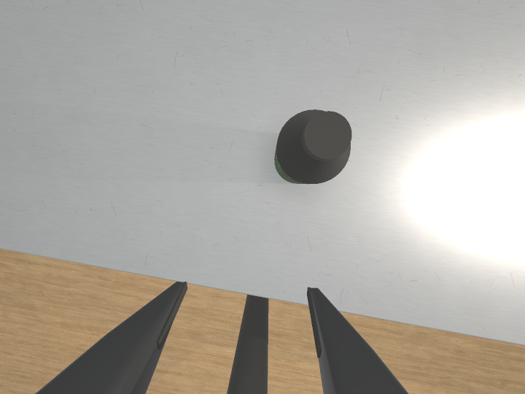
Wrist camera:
In the approach direction, what's the distance between the fingertips and pixel <52, 171> in inches? Round it.
around 8 inches
From the wrist camera view, how far is the bottle seen at <317, 143> from the fingertips in inches? Round it.
around 4 inches
Checking alignment with pixel <472, 211>: does the arm go left or right?
right
What direction, left or right, puts the gripper in line with pixel <52, 171>?
left
How far forward must the end effector still travel before its fingertips draw level with pixel <472, 211> in inches? Round it.
around 8 inches
